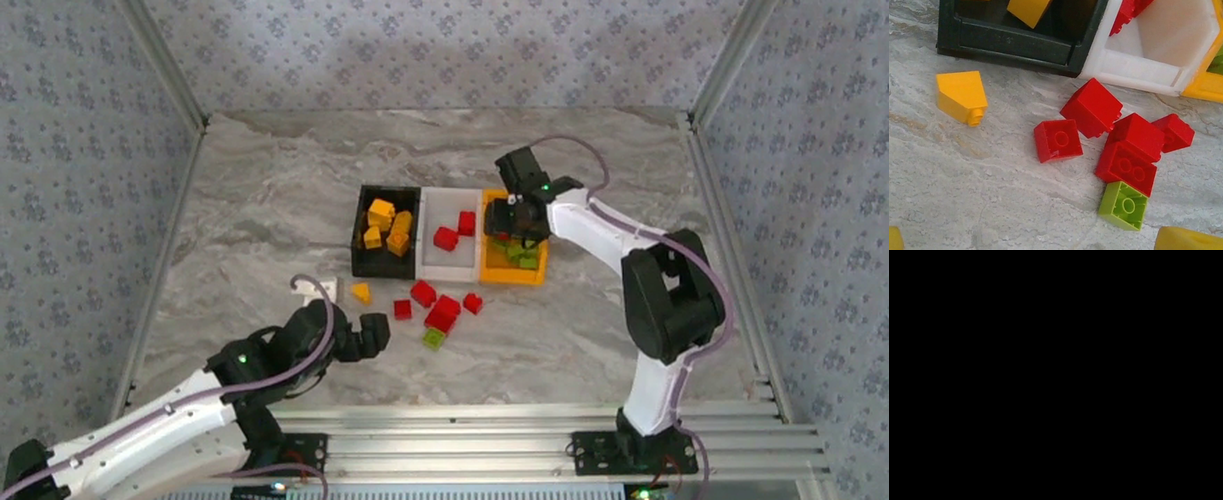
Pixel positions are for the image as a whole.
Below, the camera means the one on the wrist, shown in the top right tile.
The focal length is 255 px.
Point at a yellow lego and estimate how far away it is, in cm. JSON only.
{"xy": [962, 96], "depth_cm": 17.9}
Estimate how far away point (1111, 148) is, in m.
0.23
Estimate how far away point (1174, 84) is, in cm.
25.3
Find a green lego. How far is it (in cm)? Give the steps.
Location: (1123, 205)
Edge pixels: (1102, 198), (1145, 212)
Apparent size = √((1145 - 1102)² + (212 - 198)²) = 45 px
Physical size ≈ 3.7 cm
Distance = focal length · physical size / apparent size = 255 · 3.7 / 45 = 21.0 cm
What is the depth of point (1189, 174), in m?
0.28
